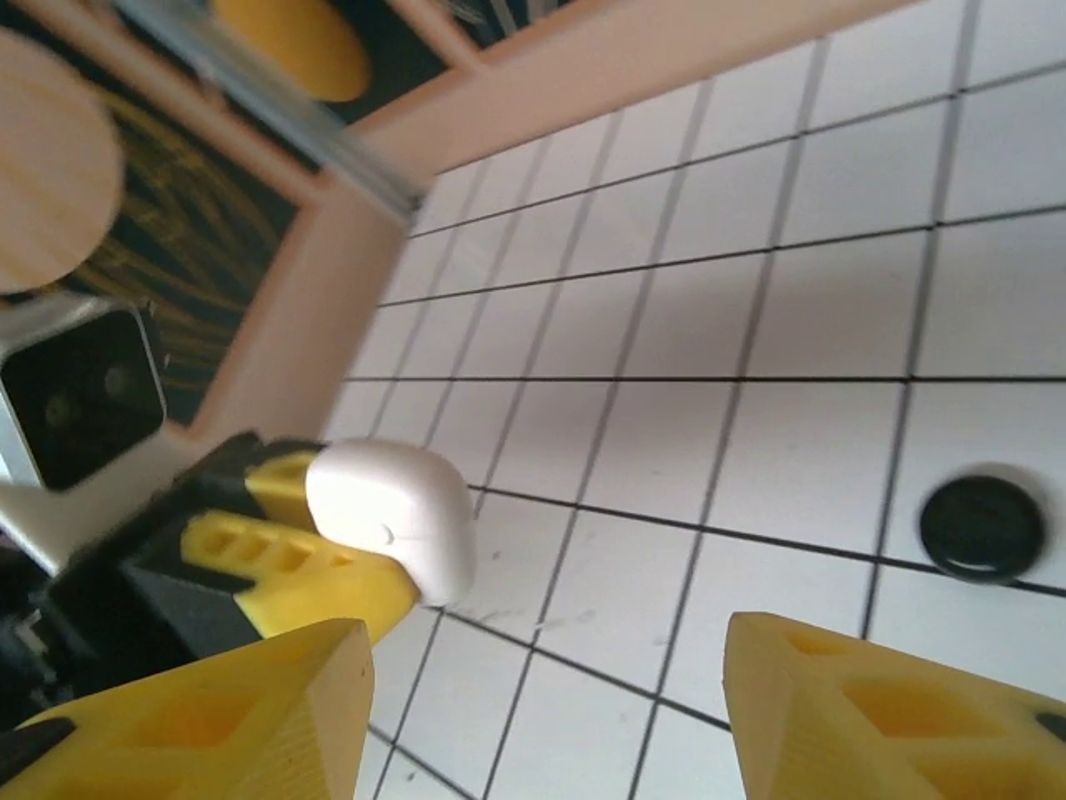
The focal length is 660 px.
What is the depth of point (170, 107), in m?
0.72
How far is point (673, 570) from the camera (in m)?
0.40
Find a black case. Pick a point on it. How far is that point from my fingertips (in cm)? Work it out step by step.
Where the fingertips would meet: at (547, 649), depth ~ 9.3 cm
Black case: at (983, 527), depth ~ 28.8 cm
Forward = object depth - fingertip depth = 28.8 - 9.3 = 19.5 cm
Right of the fingertips ~ 19.7 cm
Down from the fingertips ~ 1.9 cm
Total distance = sqrt(forward**2 + right**2 + down**2) = sqrt(19.5**2 + 19.7**2 + 1.9**2) = 27.8 cm
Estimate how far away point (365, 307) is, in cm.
88.7
